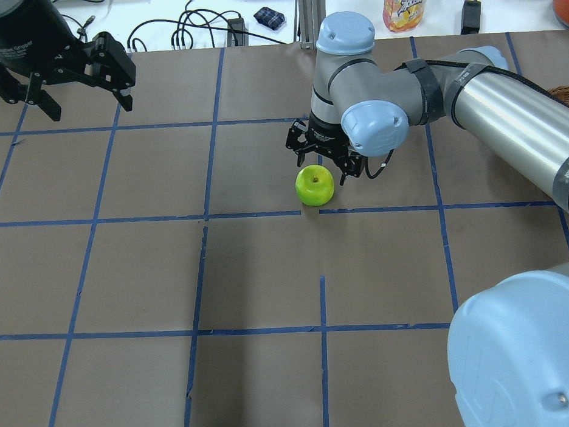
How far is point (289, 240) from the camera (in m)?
0.863
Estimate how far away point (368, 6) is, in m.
1.230
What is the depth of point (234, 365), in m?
0.770
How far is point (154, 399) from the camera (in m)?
0.749
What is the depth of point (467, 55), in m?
0.543
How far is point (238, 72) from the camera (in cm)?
105.2
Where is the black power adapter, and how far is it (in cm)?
(237, 31), 117.9 cm
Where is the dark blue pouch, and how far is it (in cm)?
(273, 19), 121.0 cm
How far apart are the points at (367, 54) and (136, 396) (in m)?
0.684
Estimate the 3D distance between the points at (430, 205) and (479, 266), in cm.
15.4
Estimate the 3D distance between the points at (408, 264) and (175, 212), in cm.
49.5
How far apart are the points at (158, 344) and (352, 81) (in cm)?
58.8
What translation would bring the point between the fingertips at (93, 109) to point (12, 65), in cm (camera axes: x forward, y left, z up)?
-12.6, 1.4, 1.0
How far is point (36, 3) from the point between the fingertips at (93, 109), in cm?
16.7
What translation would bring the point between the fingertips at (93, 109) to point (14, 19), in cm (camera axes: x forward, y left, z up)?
-16.4, -1.5, 3.6
